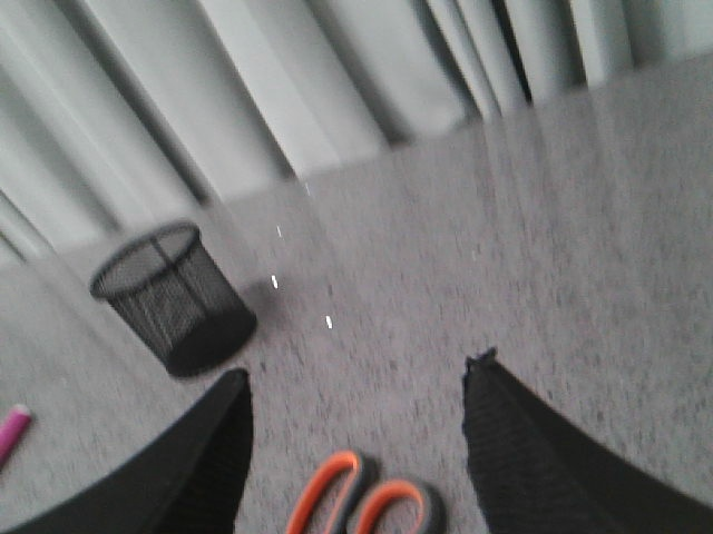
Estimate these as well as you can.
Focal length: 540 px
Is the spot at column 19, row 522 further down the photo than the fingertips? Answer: yes
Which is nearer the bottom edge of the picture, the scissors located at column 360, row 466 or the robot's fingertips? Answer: the scissors located at column 360, row 466
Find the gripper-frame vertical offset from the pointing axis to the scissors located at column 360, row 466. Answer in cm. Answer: 12.9 centimeters down
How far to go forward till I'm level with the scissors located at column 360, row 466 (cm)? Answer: 12.6 centimeters
